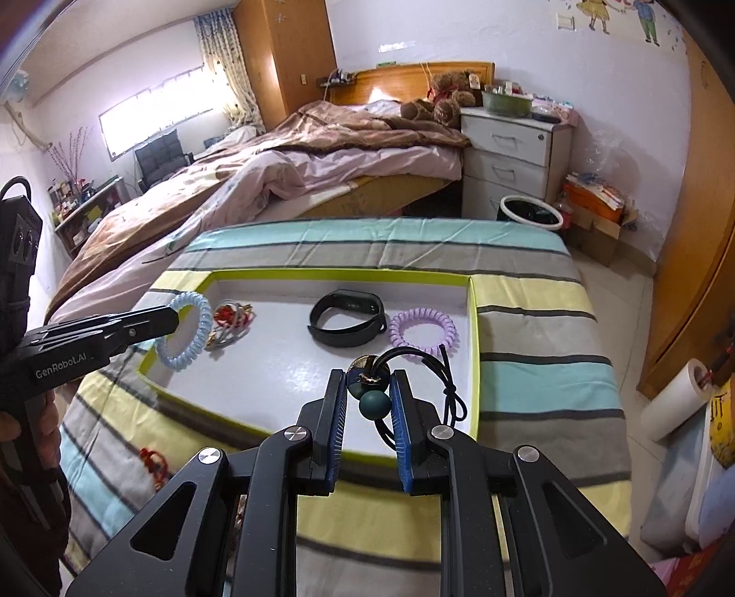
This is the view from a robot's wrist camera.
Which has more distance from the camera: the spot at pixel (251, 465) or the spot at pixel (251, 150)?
spot at pixel (251, 150)
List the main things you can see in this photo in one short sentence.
There is a bed with rumpled covers, a teddy bear, a set of drawers, a curtained window, a wooden wardrobe, and a striped cloth with a shallow tray holding hair ties and a black wristband, with grippers in front.
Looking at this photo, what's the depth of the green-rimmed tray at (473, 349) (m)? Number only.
0.180
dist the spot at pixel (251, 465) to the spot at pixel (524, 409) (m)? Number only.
0.176
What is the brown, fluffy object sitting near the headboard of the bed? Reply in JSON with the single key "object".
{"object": "teddy bear"}
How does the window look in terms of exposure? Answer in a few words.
Very bright and overexposed.
